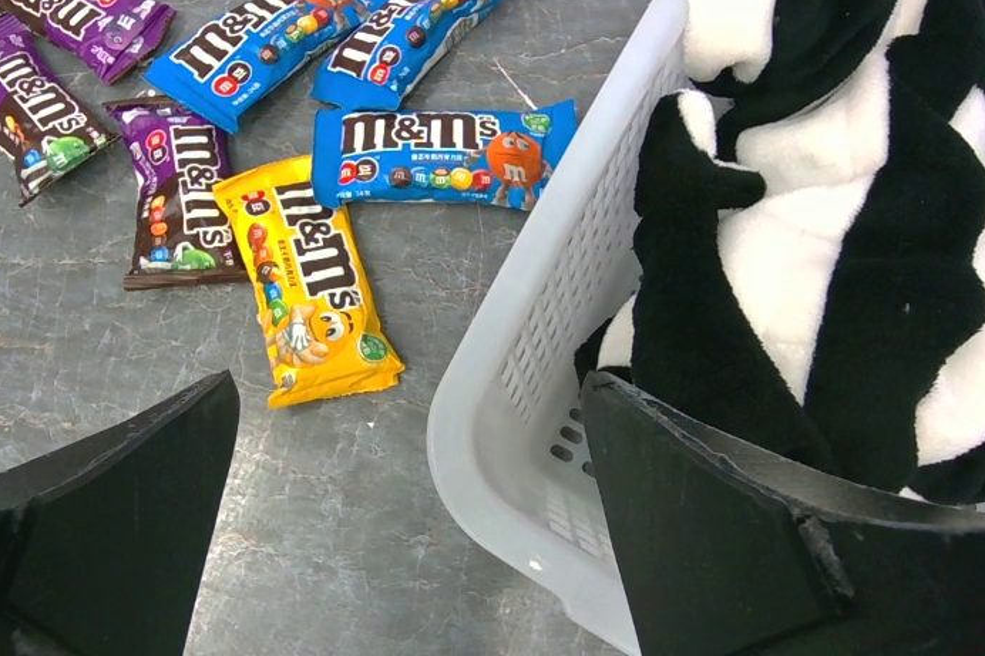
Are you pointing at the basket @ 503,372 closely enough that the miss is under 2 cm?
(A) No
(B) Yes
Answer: A
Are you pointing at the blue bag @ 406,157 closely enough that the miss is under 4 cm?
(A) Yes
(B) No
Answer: B
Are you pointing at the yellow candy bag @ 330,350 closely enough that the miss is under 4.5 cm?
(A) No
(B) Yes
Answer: A
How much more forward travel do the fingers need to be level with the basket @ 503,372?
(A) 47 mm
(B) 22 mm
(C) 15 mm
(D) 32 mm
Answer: D
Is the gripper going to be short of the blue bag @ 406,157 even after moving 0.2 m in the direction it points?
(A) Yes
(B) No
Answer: B
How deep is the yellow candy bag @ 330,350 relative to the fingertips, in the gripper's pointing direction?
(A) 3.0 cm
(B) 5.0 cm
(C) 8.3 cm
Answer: C
